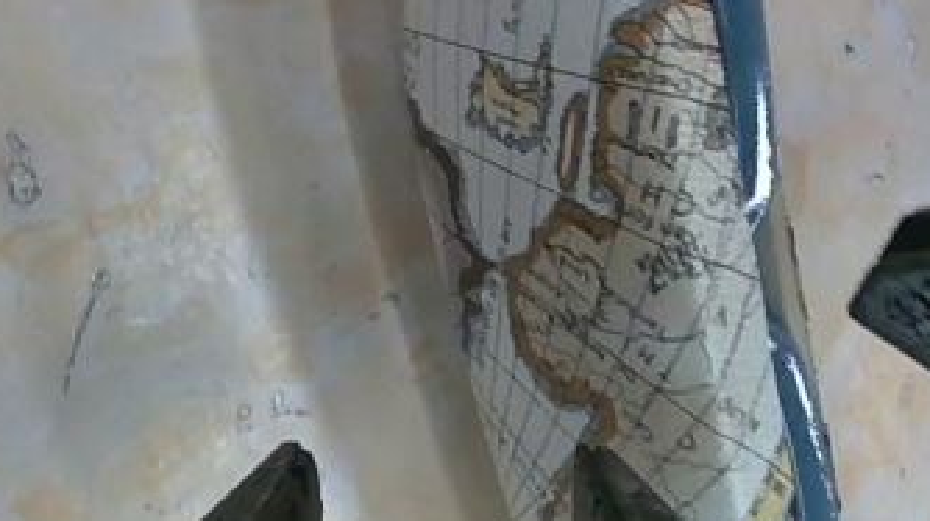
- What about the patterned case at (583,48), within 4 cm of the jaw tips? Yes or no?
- no
